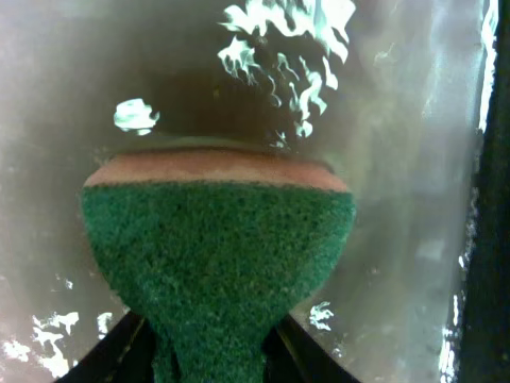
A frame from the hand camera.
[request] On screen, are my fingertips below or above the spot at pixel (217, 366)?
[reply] above
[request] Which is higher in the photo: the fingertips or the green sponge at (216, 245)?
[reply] the green sponge at (216, 245)
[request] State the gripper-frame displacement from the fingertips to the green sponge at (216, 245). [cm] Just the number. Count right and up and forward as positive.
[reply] +0.2, +3.1, -1.2
